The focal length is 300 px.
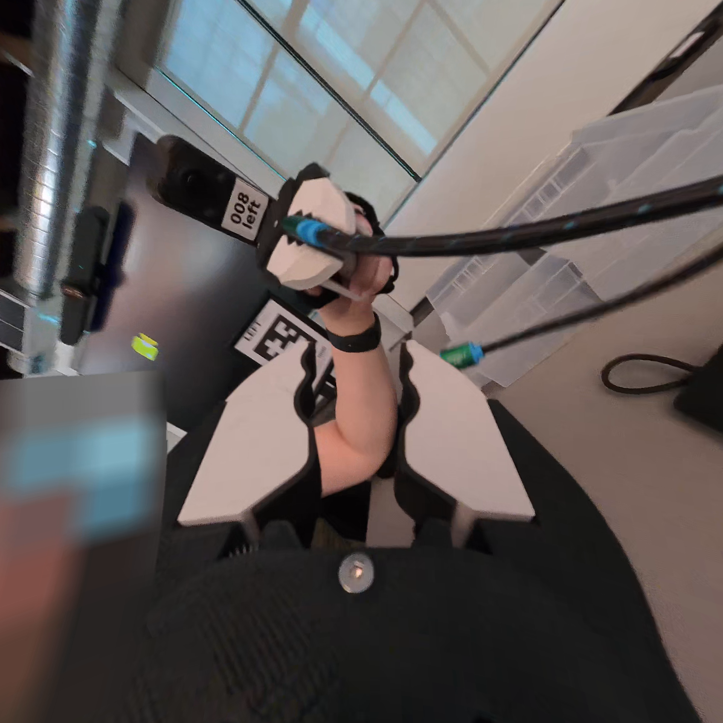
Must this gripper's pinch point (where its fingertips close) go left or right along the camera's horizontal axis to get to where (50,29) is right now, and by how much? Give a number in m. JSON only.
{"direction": "left", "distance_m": 1.651}

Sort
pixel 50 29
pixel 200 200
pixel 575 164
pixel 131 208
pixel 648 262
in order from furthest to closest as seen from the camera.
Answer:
pixel 50 29, pixel 131 208, pixel 575 164, pixel 648 262, pixel 200 200

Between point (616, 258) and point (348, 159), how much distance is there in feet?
8.827

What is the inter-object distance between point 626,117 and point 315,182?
0.345m

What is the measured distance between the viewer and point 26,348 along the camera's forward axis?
2.791 metres

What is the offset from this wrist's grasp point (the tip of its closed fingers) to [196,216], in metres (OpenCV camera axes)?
(-0.123, -0.102, 0.083)

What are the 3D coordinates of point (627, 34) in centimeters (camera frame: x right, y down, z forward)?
(165.4, -203.5, 188.5)

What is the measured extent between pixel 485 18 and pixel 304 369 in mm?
3010

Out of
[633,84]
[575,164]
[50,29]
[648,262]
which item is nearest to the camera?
[648,262]

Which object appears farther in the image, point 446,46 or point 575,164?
point 446,46

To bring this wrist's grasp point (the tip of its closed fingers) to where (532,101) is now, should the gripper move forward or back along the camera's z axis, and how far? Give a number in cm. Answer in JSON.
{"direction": "forward", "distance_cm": 195.9}

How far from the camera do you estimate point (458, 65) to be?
2093 mm

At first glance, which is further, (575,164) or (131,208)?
(131,208)

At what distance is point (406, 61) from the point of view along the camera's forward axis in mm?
2116

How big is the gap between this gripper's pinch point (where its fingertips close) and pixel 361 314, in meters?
0.169

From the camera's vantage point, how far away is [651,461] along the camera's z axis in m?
0.213

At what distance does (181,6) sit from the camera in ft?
6.849

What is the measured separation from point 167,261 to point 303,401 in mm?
1720

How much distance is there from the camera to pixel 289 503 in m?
0.069

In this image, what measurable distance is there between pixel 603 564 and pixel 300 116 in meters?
3.048

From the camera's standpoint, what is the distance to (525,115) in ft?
7.047

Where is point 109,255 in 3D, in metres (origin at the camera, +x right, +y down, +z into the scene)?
(-1.235, -0.522, 1.488)

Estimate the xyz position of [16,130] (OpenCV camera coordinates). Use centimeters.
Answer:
(-256.5, -172.1, 225.7)

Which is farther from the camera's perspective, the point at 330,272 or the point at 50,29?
the point at 50,29

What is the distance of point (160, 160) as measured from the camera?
0.669 feet

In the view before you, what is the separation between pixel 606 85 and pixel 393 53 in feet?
4.728

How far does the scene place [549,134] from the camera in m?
2.184
